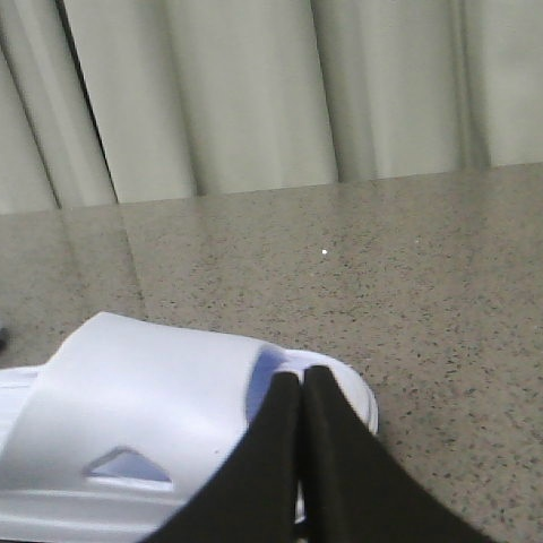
**Tell me the up/down offset of the slipper located at (86,446) relative to the end effector's line of sight in the wrist image. Measure in meters.**
0.057 down

**Is the slipper located at (86,446) still farther away than 0.1 m along the line the tool tip is pointing?**
no

**Work out how far left or right the slipper located at (86,446) is from the claw. Measure in meters.**
0.075 to the left

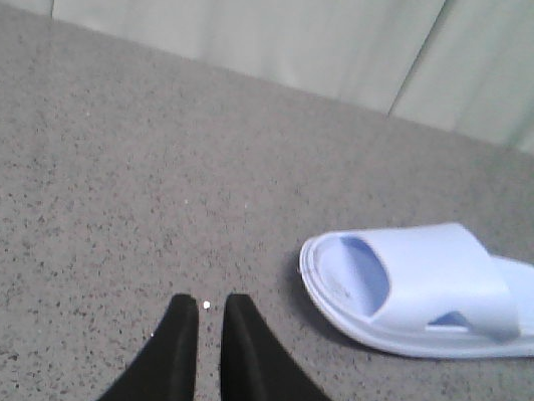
**Is the slipper located at (412,291) still farther away than 0.28 m along the line the tool tip is pointing?**
no

**Work out how far left or right the slipper located at (412,291) is from the claw. Measure in meters.**
0.123 to the right

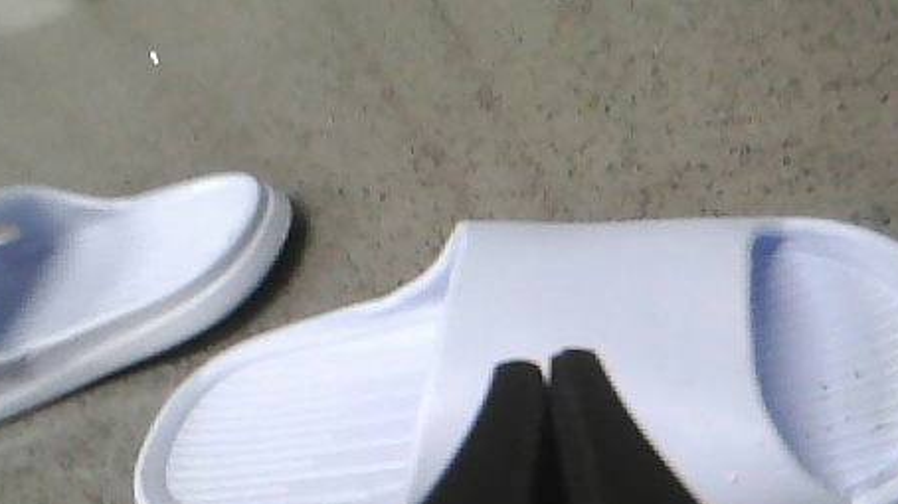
**Is the slipper located at (42,289) still farther away than 0.4 m along the line the tool tip is pointing?**
no

**Work out how far left or right the slipper located at (42,289) is from the claw. Measure in meters.**
0.205 to the left

